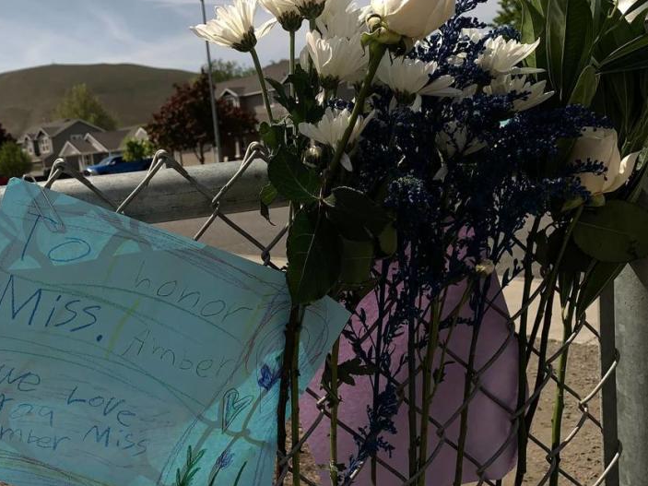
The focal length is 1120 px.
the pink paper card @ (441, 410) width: 7.8 inches
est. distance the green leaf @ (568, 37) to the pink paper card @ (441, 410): 13.5 inches
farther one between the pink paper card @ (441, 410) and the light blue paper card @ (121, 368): the pink paper card
